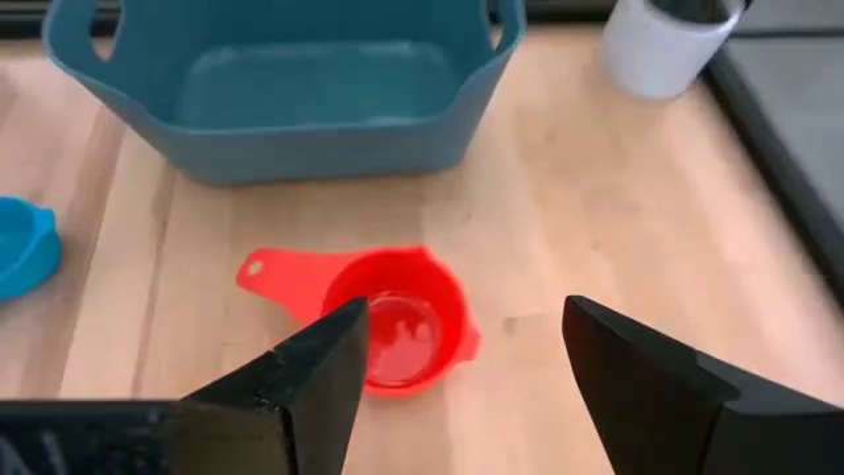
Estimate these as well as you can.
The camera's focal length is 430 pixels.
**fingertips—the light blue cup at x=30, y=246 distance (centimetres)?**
About 29 centimetres.

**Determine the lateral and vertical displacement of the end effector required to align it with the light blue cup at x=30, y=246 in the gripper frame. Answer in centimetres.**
Left 25 centimetres, then down 4 centimetres.

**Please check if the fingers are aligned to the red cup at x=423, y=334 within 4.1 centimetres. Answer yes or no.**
No.

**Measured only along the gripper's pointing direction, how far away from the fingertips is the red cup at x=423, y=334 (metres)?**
About 0.14 metres.

